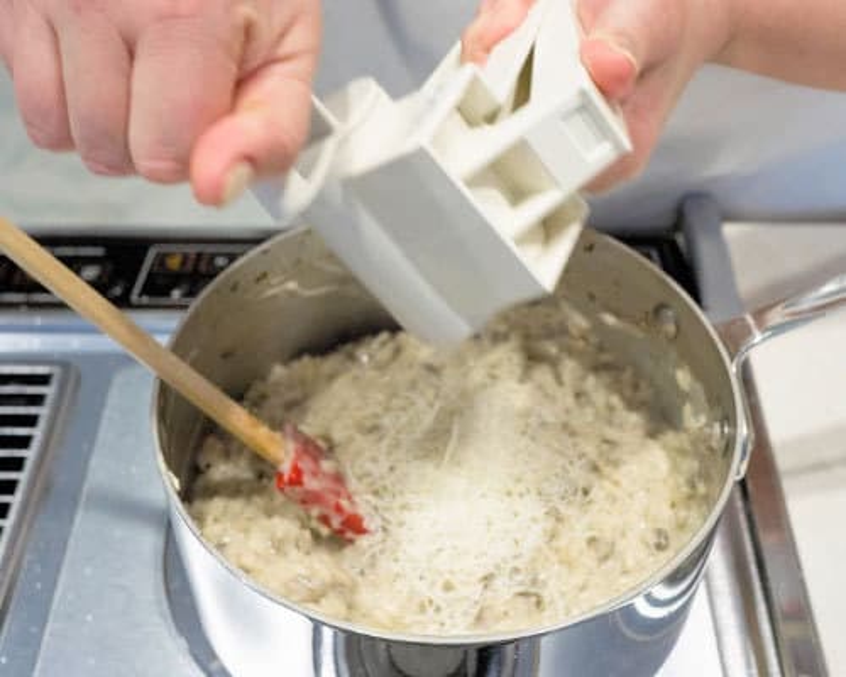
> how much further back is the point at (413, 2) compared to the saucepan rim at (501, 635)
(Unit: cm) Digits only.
22.7
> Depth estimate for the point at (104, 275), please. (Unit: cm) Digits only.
84.6
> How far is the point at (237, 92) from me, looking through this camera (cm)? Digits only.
54.3
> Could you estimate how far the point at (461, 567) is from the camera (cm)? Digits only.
71.0
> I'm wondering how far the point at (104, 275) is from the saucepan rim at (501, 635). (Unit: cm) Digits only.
37.7
